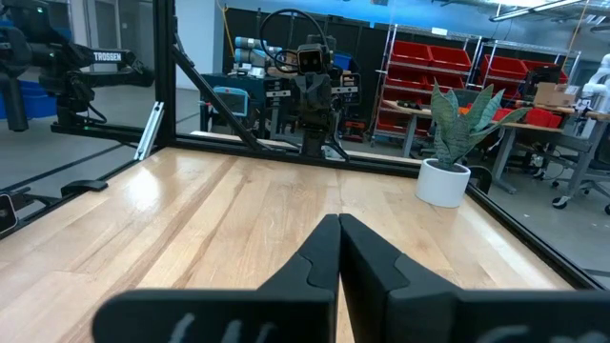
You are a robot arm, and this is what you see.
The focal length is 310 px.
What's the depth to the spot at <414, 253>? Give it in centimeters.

43.8 centimeters

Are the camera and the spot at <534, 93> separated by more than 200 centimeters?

Yes

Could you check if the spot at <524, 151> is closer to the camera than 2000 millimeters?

No

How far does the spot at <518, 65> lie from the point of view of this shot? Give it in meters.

3.600 meters

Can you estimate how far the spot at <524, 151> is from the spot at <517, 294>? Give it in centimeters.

425.4 centimeters

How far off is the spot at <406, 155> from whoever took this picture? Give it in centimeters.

343.4 centimeters

